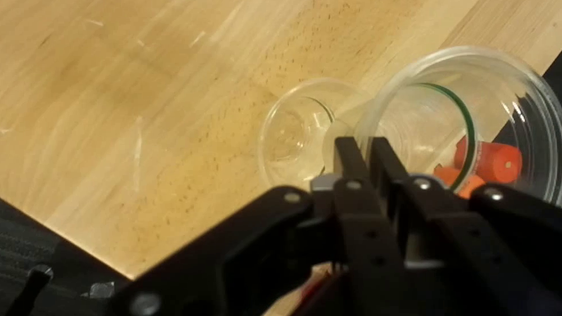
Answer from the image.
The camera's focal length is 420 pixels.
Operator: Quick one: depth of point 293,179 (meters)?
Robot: 0.379 m
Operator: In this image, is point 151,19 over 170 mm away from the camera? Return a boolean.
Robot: true
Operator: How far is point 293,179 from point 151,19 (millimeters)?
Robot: 179 mm
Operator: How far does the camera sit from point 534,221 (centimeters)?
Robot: 10.6 cm
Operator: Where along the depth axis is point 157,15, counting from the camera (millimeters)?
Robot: 339 mm
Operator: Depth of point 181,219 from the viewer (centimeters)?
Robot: 36.2 cm
